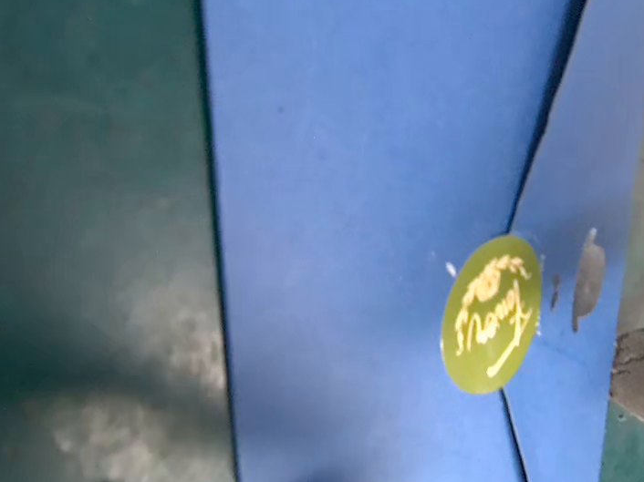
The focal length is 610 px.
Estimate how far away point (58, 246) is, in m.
0.067
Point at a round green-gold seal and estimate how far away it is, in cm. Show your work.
Pixel: (491, 330)
Edges: (474, 393), (511, 235)
Apparent size = √((511 - 474)² + (393 - 235)²) = 162 px
Physical size ≈ 3.2 cm
Distance = focal length · physical size / apparent size = 610 · 3.2 / 162 = 12.0 cm
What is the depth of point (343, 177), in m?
0.092
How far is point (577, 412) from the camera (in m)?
0.164
